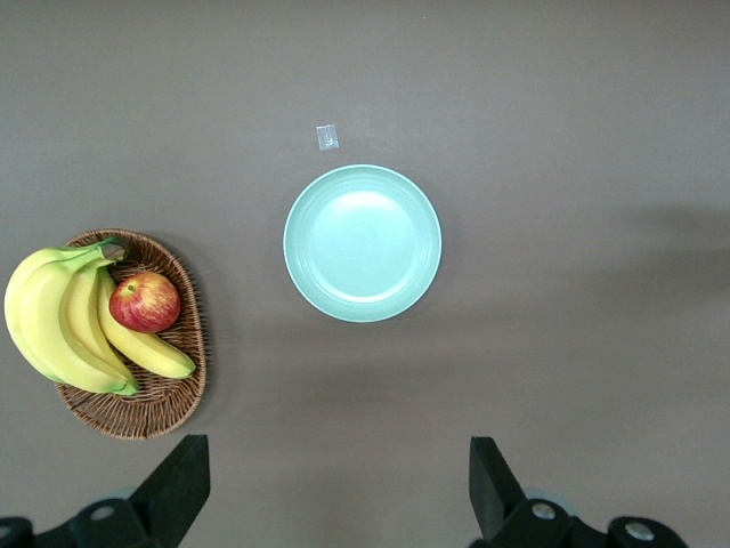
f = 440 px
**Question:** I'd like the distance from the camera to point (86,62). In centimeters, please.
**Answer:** 55.0 cm.

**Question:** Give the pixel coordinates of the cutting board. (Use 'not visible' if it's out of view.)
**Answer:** not visible

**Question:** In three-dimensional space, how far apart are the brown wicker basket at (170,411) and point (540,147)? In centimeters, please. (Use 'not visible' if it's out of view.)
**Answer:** 59.5 cm.

